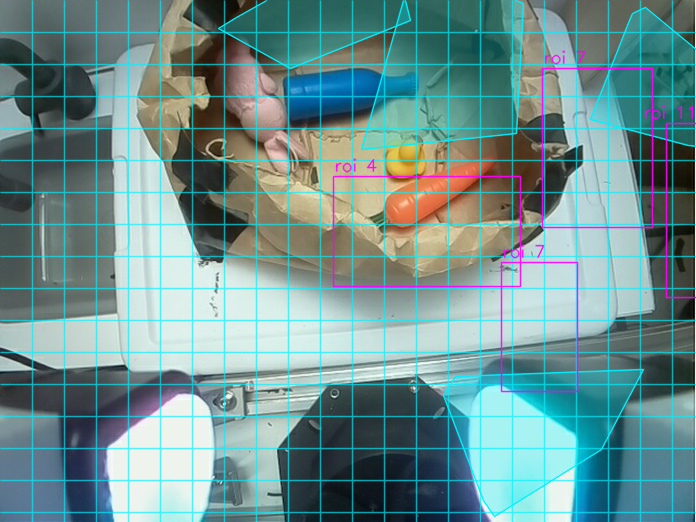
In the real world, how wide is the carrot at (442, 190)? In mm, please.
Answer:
Approx. 25 mm.
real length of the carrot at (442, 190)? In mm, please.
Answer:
Approx. 100 mm.
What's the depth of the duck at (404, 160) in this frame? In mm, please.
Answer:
Approx. 284 mm.
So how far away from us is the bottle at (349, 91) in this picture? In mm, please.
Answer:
Approx. 279 mm.
